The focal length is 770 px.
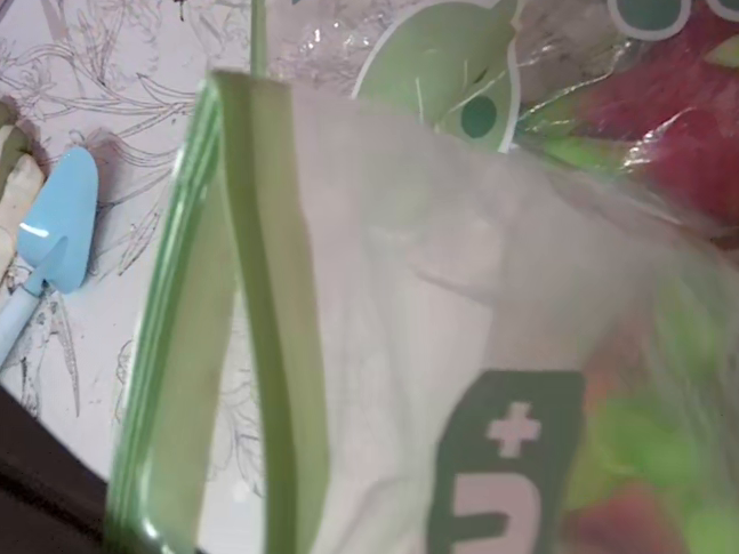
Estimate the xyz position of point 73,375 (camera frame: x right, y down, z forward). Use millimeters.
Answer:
(-195, 59, 488)

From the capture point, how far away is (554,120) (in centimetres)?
32.4

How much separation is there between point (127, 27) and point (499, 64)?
1.038 ft

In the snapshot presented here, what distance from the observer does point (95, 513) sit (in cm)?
10.3

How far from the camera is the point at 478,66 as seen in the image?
1.092ft

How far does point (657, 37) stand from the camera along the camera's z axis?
297 millimetres

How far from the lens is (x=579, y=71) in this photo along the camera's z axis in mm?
313

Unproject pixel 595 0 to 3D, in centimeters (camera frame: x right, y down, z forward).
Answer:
(8.5, -10.1, 30.4)

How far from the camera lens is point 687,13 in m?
0.290

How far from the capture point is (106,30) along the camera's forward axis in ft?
1.744

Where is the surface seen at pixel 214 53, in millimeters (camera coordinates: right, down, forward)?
(-105, -140, 491)

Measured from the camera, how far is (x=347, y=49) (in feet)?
1.274

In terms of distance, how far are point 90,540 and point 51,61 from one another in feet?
1.719

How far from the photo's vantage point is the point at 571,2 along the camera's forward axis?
31.0cm
